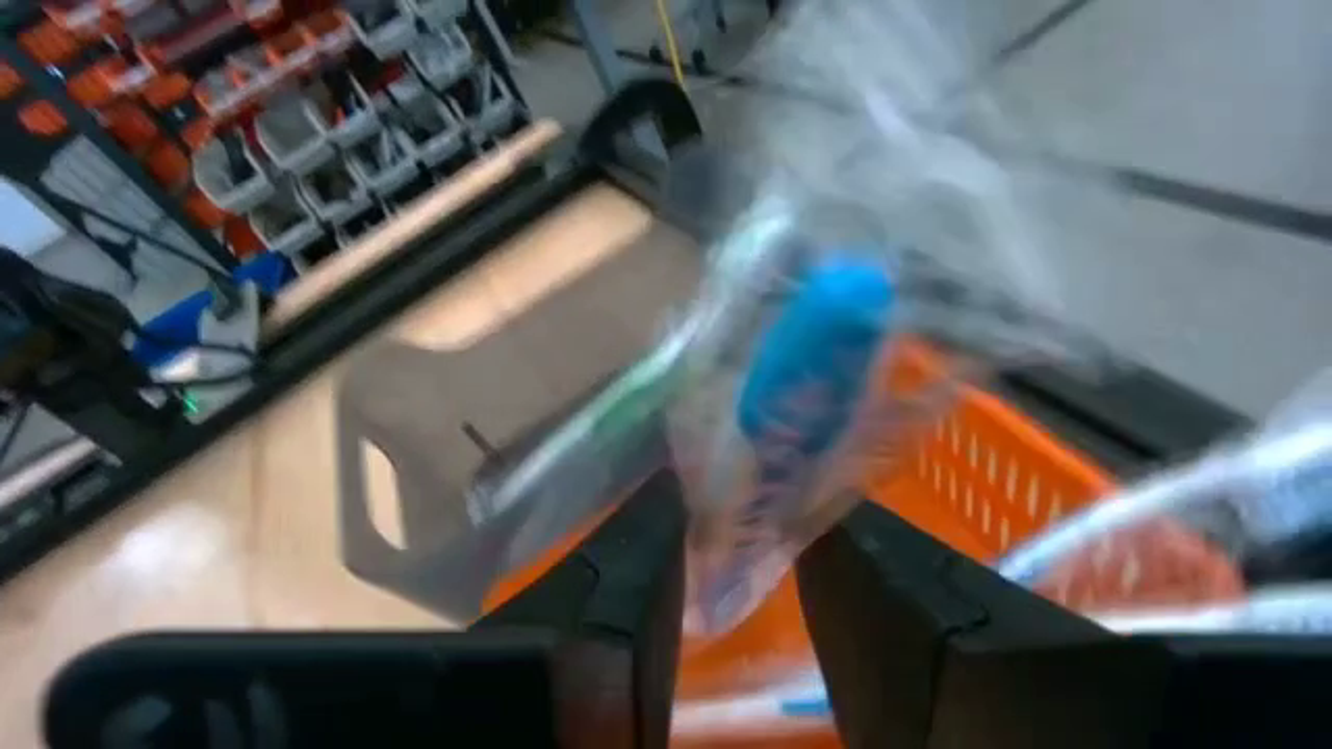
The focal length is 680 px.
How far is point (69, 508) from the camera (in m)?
0.44
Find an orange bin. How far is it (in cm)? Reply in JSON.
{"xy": [987, 477], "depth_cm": 19.0}
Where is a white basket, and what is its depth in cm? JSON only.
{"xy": [234, 194], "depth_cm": 176.7}
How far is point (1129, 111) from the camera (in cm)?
163.1
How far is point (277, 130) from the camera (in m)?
1.76
